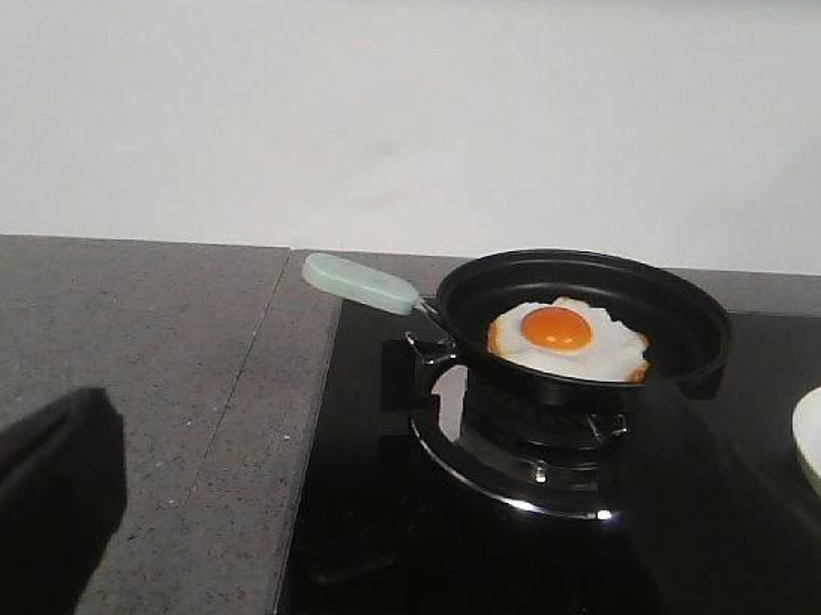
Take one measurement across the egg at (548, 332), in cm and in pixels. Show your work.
Actual size ~ 8.7 cm
Endpoints: (492, 321), (643, 352)
Size in pixels = sqrt((643 - 492)**2 + (352 - 321)**2) = 154 px
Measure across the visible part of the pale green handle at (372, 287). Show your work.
Actual size ~ 6.5 cm
Endpoints: (303, 264), (417, 302)
Size in pixels = sqrt((417 - 303)**2 + (302 - 264)**2) = 120 px
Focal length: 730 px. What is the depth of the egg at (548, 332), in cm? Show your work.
Depth = focal length * actual size / size in pixels = 730 * 8.7 / 154 = 41.2 cm
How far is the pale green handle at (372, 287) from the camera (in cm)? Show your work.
Depth = focal length * actual size / size in pixels = 730 * 6.5 / 120 = 39.5 cm
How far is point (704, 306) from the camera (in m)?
0.438
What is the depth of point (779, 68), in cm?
62.6
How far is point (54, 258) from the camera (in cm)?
67.4
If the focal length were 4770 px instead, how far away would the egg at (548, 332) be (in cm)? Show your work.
Depth = focal length * actual size / size in pixels = 4770 * 8.7 / 154 = 269.5 cm
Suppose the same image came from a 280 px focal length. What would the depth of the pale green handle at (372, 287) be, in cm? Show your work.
Depth = focal length * actual size / size in pixels = 280 * 6.5 / 120 = 15.2 cm
